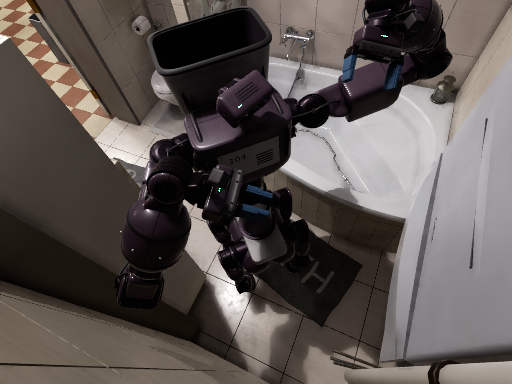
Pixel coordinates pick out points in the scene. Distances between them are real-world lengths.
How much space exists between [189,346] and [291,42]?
2.088 meters

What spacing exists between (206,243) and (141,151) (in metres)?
1.116

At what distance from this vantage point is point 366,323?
6.062ft

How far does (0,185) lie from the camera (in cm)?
67.2

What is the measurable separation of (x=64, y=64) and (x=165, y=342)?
3.677m

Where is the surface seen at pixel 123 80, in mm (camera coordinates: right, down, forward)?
(-1115, -938, 2550)

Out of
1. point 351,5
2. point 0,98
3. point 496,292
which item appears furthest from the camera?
point 351,5

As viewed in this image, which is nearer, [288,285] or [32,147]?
[32,147]

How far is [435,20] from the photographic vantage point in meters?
0.700

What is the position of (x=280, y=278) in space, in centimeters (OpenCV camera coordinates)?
(16.4, 57.9, 202.9)

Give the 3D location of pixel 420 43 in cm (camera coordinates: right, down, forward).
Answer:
(39.9, -36.0, 73.6)

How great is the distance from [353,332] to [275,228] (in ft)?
2.813

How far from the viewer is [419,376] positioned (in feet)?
1.030

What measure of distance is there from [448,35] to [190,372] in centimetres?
214.0

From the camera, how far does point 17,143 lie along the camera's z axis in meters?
0.677

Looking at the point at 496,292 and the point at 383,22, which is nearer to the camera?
the point at 496,292

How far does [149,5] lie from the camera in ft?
8.214

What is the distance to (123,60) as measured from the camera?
2.486 m

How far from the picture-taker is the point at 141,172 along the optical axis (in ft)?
8.498

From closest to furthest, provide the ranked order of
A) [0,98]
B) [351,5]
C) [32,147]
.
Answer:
[0,98] < [32,147] < [351,5]

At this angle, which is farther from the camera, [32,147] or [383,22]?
[32,147]

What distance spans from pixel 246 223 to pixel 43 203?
0.838 m

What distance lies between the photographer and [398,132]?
2072 mm
